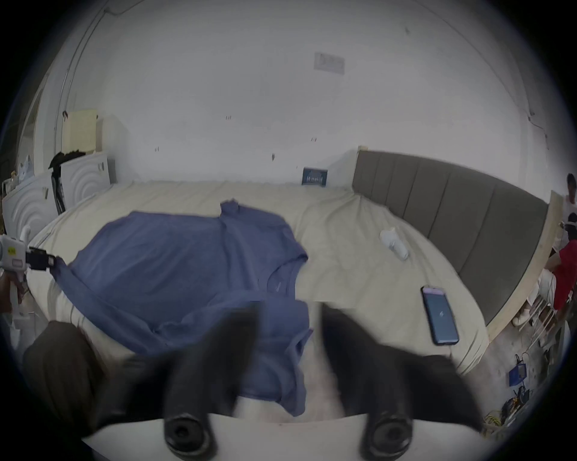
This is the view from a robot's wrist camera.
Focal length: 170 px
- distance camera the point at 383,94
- 891 millimeters
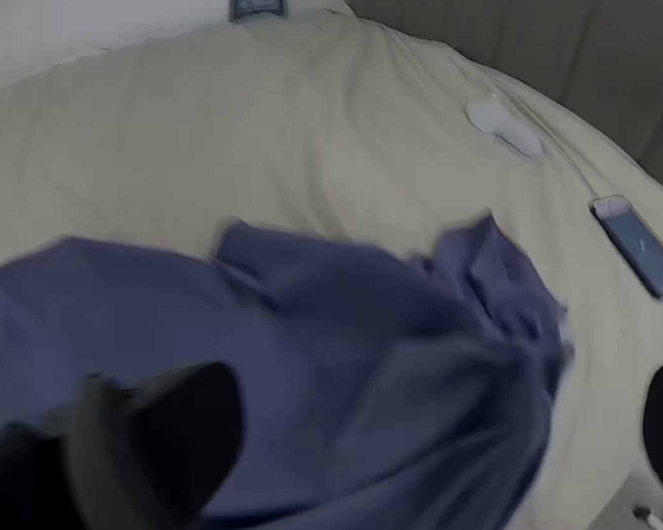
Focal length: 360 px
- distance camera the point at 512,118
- 432 millimeters
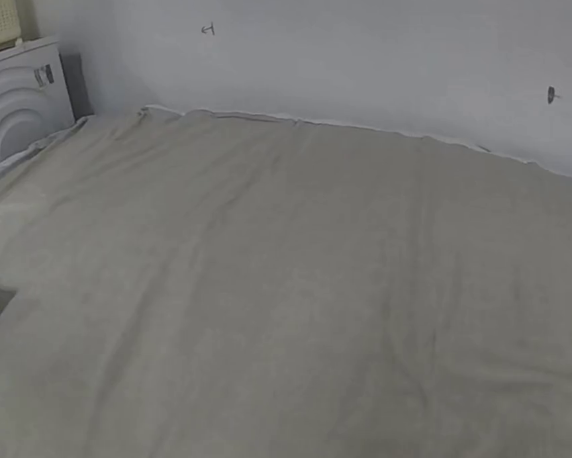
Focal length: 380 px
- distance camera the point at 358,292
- 411 millimeters
